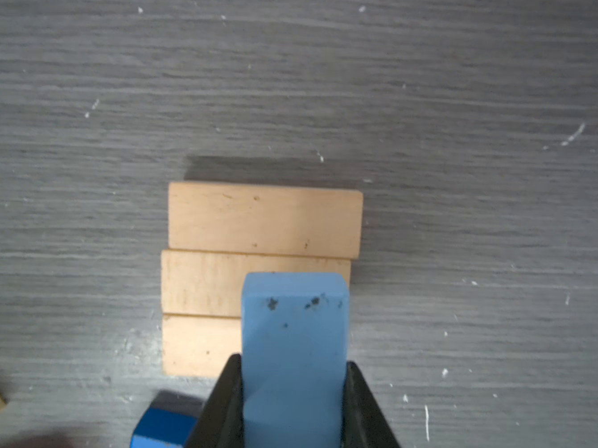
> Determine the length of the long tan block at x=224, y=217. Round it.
I'd say 7 cm.
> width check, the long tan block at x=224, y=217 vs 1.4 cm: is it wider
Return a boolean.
True
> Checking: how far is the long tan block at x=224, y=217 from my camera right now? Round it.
11 cm.
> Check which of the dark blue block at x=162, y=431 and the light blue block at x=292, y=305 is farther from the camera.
That would be the dark blue block.
